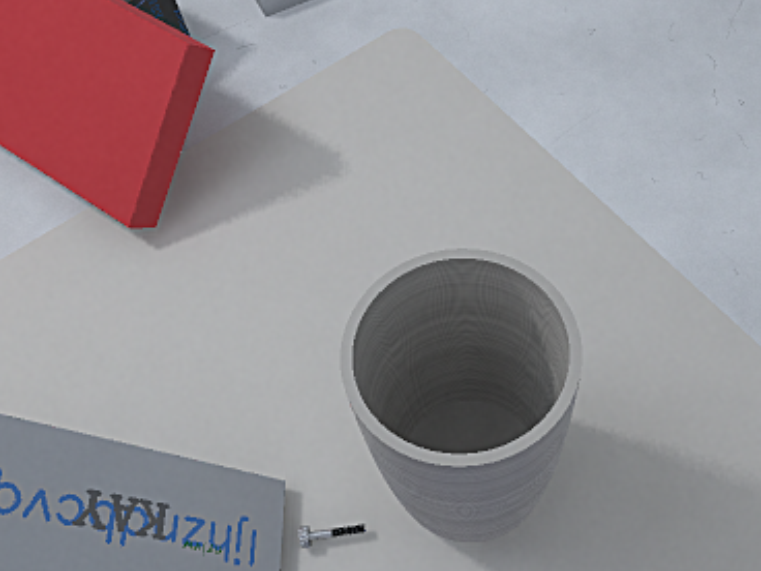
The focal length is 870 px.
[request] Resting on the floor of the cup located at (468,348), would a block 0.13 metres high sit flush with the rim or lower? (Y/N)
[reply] N.
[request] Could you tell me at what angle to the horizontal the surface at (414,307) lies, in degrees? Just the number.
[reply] 89
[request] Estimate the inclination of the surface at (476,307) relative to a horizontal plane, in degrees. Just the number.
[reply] 89
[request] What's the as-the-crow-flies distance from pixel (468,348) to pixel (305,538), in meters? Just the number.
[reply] 0.08
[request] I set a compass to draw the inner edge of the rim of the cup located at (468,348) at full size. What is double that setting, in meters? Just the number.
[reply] 0.06
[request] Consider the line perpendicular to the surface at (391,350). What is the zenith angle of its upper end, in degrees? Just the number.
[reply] 89
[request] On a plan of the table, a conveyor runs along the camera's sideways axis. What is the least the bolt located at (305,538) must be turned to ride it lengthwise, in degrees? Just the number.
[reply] 5
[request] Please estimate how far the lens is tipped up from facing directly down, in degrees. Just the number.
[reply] 32
